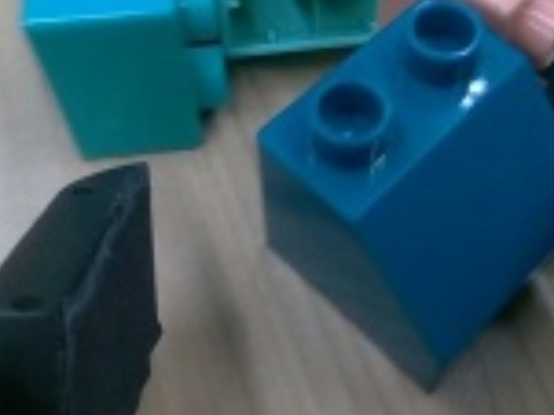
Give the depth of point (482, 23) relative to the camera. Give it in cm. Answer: I'd estimate 9.2 cm.
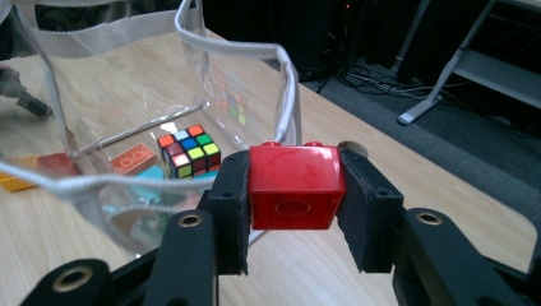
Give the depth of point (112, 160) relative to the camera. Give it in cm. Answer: I'd estimate 33.7 cm.
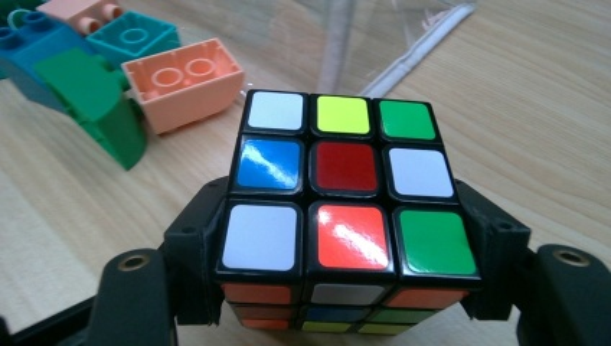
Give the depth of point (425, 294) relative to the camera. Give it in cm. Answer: I'd estimate 6.6 cm.
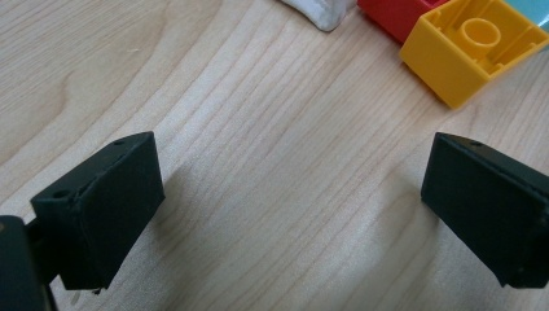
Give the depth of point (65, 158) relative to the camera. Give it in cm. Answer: I'd estimate 9.9 cm.
